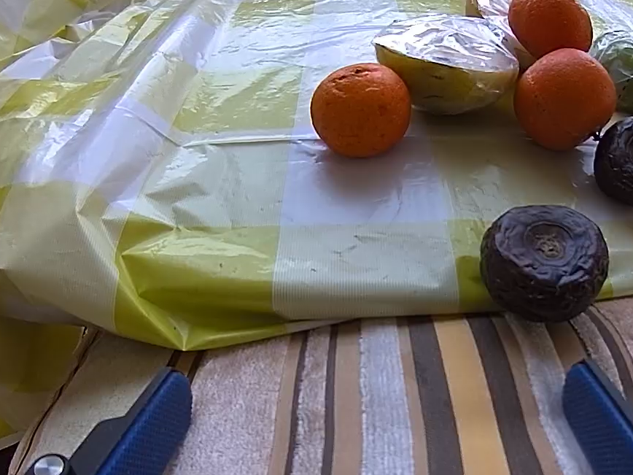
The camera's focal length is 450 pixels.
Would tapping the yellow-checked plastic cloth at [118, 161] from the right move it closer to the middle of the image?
no
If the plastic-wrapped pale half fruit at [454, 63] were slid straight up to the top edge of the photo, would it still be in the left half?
no
